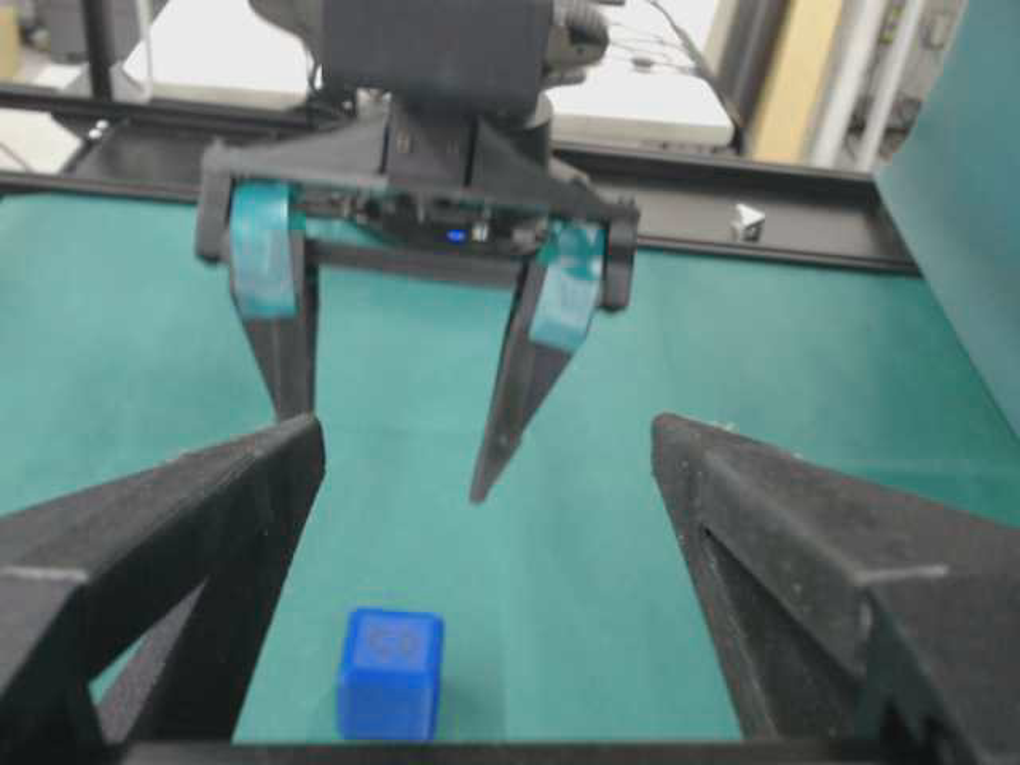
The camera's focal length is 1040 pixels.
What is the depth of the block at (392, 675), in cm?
40.3
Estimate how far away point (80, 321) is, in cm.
61.5
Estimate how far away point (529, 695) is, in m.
0.452
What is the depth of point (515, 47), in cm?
23.8
